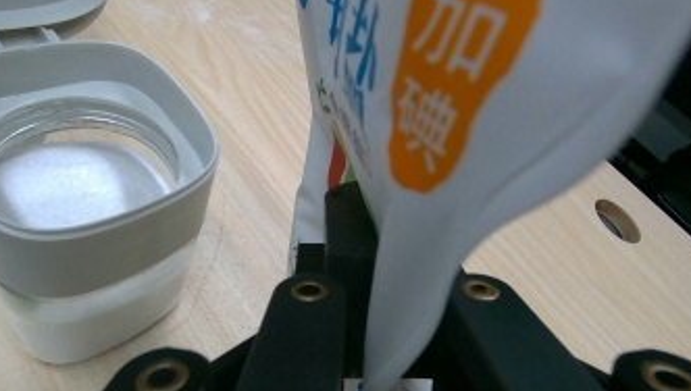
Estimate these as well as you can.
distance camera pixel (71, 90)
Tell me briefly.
About 16.0 cm.
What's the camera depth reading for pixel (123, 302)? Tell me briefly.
17.2 cm, roughly.
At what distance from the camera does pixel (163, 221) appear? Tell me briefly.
That's 13.6 cm.
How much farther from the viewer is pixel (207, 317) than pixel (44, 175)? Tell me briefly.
I'd say 6.1 cm.
